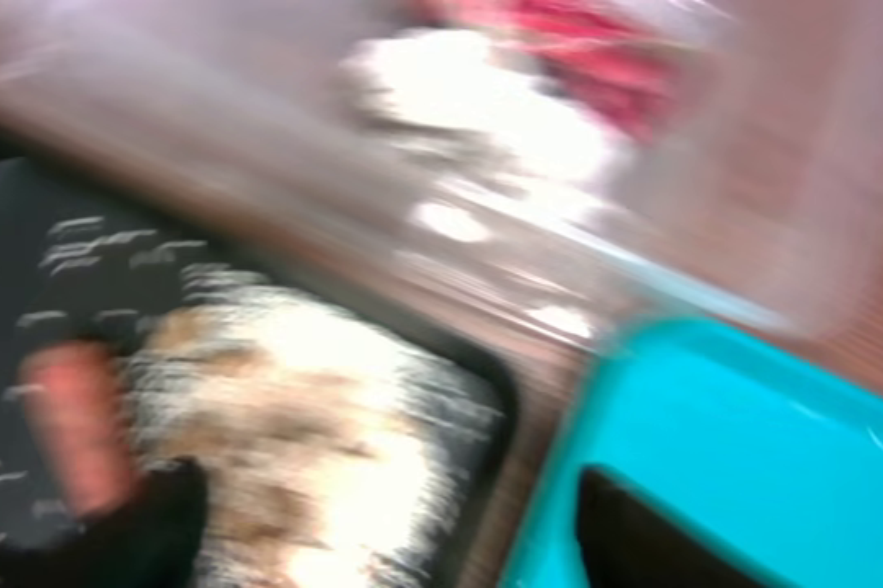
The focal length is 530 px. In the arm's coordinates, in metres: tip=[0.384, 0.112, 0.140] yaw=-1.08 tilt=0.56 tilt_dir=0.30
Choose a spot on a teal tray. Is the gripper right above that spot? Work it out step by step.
Teal tray: at (762, 451)
Spot straight below the gripper: (352, 401)
Gap right in the image ~ 0.200 m
Gap up in the image ~ -0.026 m
Image right, in the arm's axes = (cos(yaw), sin(yaw)) = (cos(-1.08), sin(-1.08)) = (0.471, -0.882)
Image up, in the arm's axes = (-sin(yaw), cos(yaw)) = (0.882, 0.471)
Move = gap right * image right + gap up * image up = 0.200 * (0.471, -0.882) + (-0.026) * (0.882, 0.471) = (0.071, -0.189) m
Goal = tip + move = (0.384, 0.112) + (0.071, -0.189) = (0.455, -0.077) m
Distance to move = sqrt(0.071**2 + (-0.189)**2) = 0.202 m
Lined up (within 0.02 m)? 0.202 >= 0.02, so no
